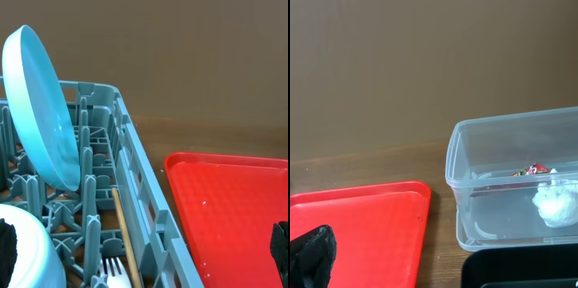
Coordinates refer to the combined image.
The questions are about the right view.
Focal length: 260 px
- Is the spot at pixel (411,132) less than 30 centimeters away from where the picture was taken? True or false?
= false
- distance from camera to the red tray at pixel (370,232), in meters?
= 0.39
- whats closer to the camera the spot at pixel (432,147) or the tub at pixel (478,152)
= tub at pixel (478,152)
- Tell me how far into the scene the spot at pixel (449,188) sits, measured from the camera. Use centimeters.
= 45
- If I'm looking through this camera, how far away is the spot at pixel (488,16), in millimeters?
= 508
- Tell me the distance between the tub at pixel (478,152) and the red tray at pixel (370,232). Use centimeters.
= 22
